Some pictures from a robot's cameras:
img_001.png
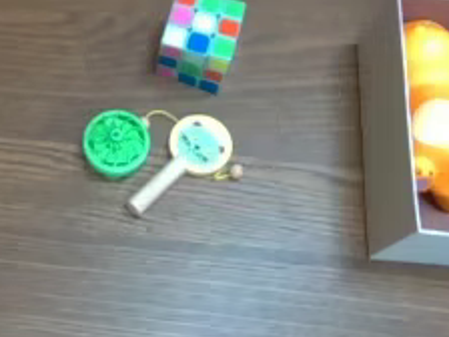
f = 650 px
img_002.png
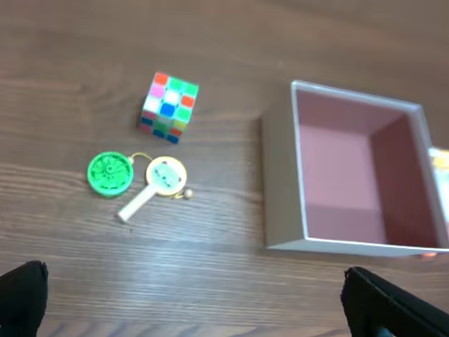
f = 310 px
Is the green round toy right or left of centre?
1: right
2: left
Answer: 2
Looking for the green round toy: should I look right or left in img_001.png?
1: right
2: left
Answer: 2
